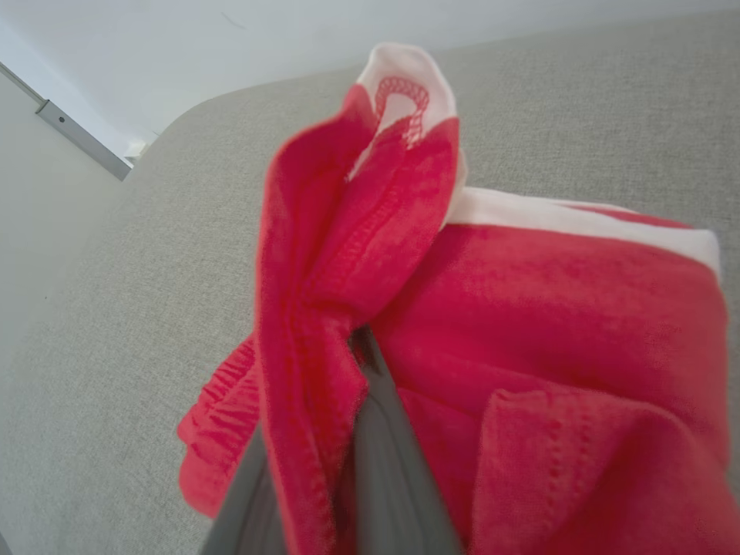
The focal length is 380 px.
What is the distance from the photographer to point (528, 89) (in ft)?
0.806

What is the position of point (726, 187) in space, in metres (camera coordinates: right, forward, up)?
(0.158, 0.170, 0.040)

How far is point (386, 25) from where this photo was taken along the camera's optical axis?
15.95 inches

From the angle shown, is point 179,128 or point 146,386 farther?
point 179,128

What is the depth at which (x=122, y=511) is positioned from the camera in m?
0.189

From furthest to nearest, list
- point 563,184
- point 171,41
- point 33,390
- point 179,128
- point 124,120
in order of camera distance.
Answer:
point 124,120 → point 171,41 → point 179,128 → point 33,390 → point 563,184

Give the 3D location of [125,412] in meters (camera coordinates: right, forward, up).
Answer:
(-0.148, 0.217, -0.082)

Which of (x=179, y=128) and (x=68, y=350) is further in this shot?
(x=179, y=128)

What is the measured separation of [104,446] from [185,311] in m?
0.092

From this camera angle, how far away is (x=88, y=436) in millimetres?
221

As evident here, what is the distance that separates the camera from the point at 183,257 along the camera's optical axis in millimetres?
267

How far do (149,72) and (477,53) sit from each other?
1.874 feet

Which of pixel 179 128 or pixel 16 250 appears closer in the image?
pixel 179 128

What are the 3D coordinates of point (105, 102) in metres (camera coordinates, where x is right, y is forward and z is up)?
(-0.528, 0.706, 0.349)

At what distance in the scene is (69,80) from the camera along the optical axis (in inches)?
27.03

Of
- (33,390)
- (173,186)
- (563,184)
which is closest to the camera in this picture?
(563,184)

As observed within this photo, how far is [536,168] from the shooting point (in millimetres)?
210

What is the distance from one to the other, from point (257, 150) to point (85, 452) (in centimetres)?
24.6

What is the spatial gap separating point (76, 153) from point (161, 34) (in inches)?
21.43

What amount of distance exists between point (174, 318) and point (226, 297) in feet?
0.136

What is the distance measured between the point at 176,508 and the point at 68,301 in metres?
0.224

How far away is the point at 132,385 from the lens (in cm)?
22.4

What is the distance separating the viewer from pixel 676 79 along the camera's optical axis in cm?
20.5
